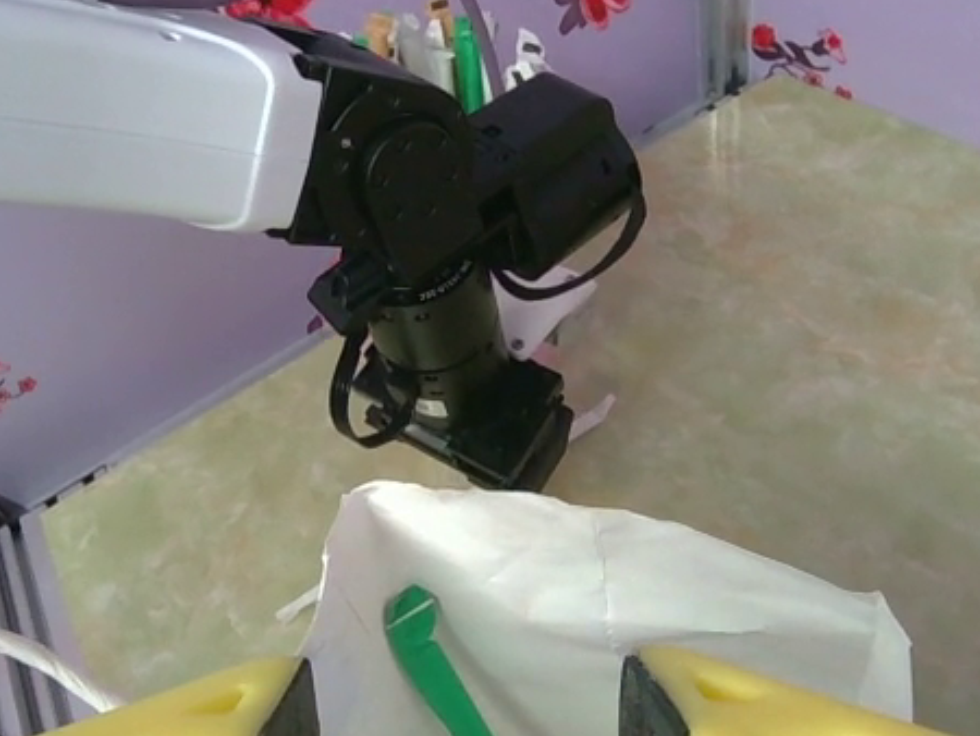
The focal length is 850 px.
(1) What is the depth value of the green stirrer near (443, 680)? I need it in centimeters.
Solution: 23.4 cm.
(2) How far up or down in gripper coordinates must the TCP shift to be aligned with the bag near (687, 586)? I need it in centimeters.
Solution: It's 4.5 cm down in the gripper's frame.
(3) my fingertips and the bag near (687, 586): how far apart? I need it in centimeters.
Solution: Something like 9.6 cm.
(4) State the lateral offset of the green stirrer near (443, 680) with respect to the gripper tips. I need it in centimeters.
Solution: Maybe 0.4 cm left.
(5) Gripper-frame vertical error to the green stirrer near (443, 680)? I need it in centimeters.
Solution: Go 10.7 cm down.
